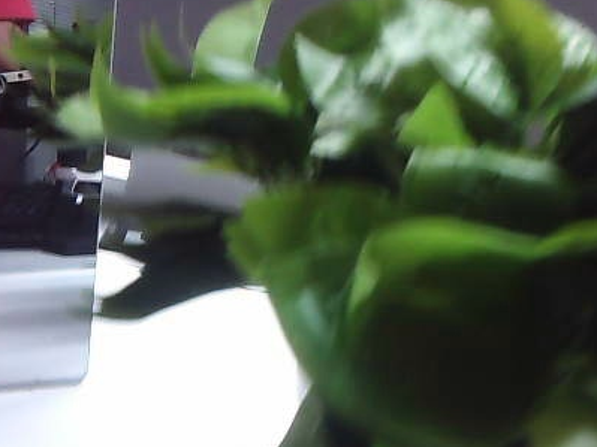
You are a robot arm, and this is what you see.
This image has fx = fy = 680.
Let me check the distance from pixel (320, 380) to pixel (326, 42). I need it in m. Close to 0.147 m.
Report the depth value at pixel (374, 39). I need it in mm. 253 mm from the camera.
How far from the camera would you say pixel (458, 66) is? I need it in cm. That's 21.0 cm.
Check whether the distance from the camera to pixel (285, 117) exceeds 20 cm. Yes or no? Yes
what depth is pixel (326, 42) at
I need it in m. It's roughly 0.259 m from the lens.
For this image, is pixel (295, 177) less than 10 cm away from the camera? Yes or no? No
